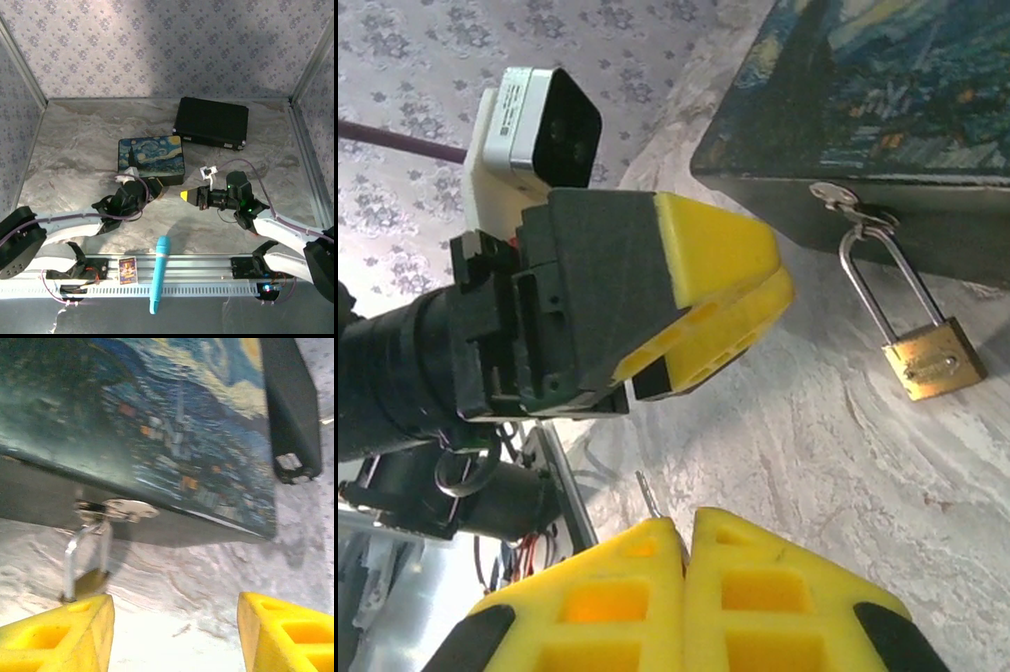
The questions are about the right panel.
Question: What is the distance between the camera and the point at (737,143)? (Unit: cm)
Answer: 26

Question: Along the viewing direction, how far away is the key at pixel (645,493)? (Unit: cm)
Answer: 36

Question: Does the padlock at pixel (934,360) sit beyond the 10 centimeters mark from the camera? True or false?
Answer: True

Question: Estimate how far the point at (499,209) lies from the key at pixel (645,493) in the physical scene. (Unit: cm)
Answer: 22

